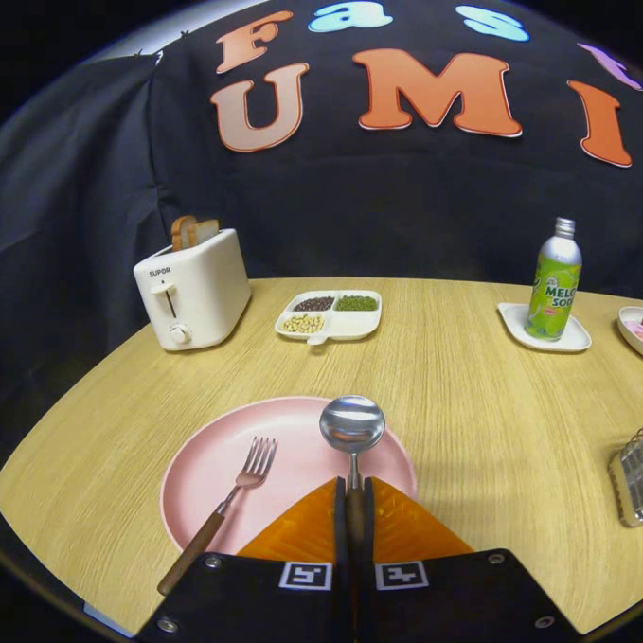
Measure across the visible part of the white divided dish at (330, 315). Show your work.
Real size ≈ 16.4 cm
Edges: (278, 319), (381, 314)
Size in the image = sqrt((381 - 278)^2 + (319 - 314)^2) = 103 px
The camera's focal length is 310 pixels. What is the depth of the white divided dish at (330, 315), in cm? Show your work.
Depth = focal length * real size / size in the image = 310 * 16.4 / 103 = 49.4 cm
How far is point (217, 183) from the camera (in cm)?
67.3
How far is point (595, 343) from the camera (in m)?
0.382
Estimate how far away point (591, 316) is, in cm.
45.5
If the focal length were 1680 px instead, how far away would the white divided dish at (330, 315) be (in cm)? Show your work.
Depth = focal length * real size / size in the image = 1680 * 16.4 / 103 = 267.5 cm
